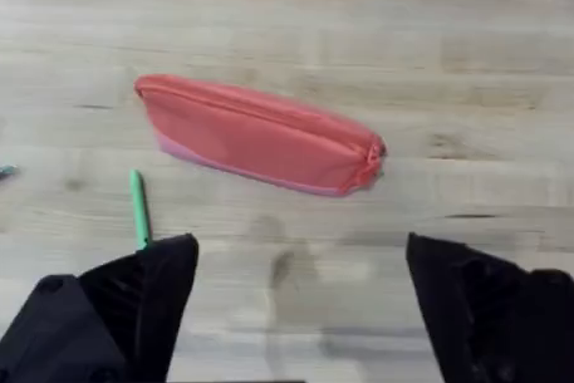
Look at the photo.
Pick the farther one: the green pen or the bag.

green pen

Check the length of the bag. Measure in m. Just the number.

0.216

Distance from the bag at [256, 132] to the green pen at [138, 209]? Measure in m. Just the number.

0.158

